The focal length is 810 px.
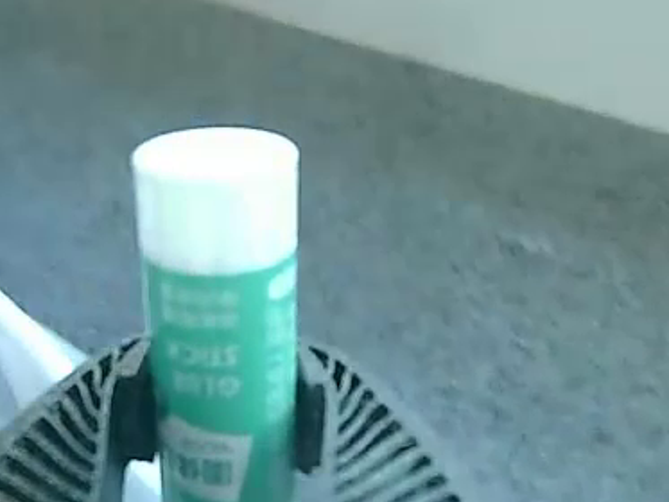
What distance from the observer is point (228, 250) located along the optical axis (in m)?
0.10

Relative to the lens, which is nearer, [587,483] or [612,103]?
[587,483]

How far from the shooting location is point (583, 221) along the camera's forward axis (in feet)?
1.45

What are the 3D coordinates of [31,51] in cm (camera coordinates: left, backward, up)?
(21.8, -56.0, 14.4)

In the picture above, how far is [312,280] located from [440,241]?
72mm

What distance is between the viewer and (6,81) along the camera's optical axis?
534 mm

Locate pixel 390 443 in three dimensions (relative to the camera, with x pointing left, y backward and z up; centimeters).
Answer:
(-0.7, -10.2, -2.4)

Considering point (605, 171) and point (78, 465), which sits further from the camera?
point (605, 171)

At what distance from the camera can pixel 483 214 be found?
446 millimetres

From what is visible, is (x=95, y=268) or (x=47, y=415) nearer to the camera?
(x=47, y=415)

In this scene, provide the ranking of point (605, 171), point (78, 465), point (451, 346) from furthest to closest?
point (605, 171)
point (451, 346)
point (78, 465)

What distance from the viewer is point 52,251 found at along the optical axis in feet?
1.40

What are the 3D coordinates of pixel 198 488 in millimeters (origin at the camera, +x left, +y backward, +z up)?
(19, -115, -33)

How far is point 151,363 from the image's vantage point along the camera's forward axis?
0.12 meters

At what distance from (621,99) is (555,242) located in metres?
0.12

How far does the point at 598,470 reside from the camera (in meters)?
0.35

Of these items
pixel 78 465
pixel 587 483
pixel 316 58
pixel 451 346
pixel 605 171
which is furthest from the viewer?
pixel 316 58

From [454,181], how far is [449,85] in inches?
3.62

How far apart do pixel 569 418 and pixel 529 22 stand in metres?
0.24

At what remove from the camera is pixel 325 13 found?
1.836ft

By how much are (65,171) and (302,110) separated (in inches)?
5.98

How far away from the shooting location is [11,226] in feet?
1.44
